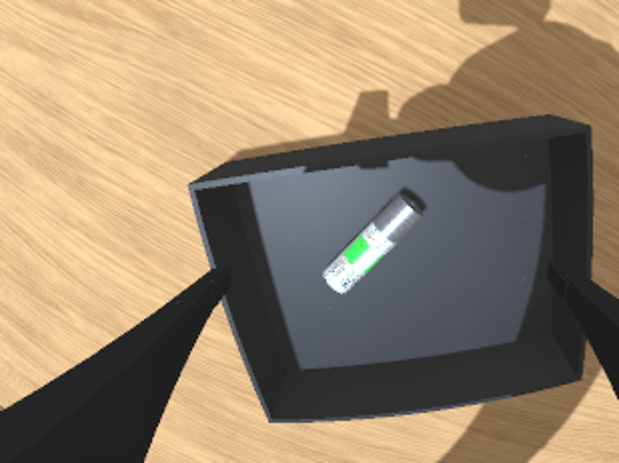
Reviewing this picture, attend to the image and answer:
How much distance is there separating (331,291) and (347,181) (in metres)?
0.071

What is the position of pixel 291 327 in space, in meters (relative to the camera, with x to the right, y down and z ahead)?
(-0.013, 0.064, 0.275)

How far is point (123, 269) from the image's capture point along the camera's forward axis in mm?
288

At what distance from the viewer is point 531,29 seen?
0.611ft

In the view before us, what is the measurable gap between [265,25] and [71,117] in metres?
0.152

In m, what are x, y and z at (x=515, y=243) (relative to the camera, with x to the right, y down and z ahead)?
(0.122, 0.010, 0.229)

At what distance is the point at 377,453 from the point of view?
1.037 ft

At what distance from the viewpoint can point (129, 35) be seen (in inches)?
8.94

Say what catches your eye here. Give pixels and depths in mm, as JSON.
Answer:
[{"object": "bin", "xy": [429, 291], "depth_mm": 250}, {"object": "battery", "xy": [373, 243], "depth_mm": 224}]

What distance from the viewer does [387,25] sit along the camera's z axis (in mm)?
201

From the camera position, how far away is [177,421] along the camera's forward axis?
0.340 metres

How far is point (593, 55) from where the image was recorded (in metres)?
0.183

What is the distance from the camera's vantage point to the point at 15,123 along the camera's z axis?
26.6cm
